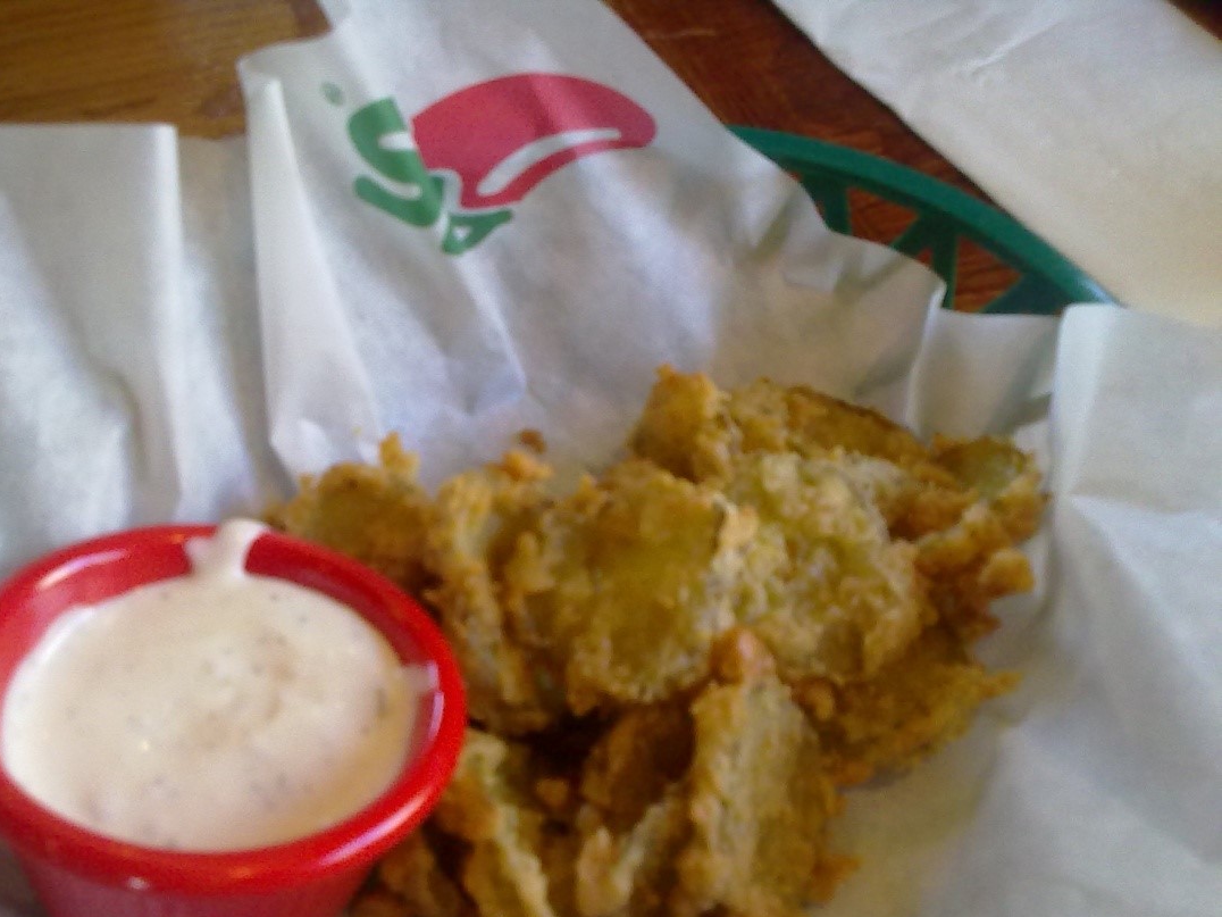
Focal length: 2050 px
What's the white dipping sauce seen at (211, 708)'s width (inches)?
2.2 in
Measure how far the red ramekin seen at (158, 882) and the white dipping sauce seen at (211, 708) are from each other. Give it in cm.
2.7 cm
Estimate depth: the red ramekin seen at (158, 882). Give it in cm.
25.0 cm
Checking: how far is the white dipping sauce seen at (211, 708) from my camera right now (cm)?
26.8 cm
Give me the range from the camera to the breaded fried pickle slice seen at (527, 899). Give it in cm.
27.3 cm
